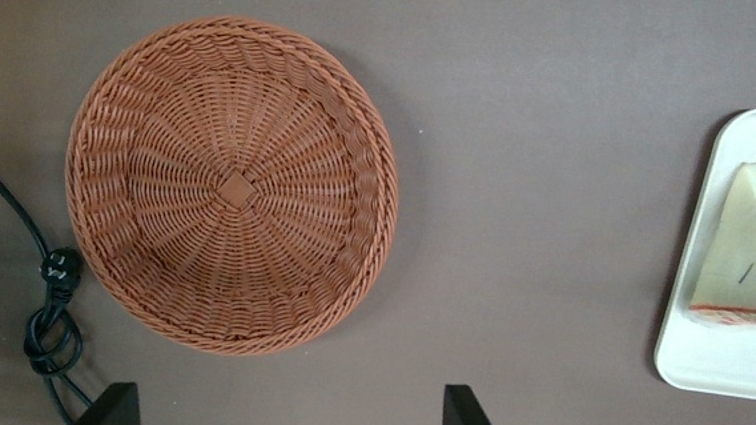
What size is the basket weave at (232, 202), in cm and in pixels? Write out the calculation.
Actual size ≈ 28.9 cm
Edges: (232, 17), (232, 353)
Size in pixels = 353 − 17 = 336 px
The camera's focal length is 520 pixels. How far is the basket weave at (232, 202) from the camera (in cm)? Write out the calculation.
Depth = focal length × actual size / size in pixels = 520 × 28.9 / 336 = 44.7 cm
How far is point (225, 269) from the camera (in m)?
0.50
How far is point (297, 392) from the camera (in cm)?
53.9
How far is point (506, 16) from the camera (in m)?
0.44
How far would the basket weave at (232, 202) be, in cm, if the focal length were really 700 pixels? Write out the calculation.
Depth = focal length × actual size / size in pixels = 700 × 28.9 / 336 = 60.2 cm
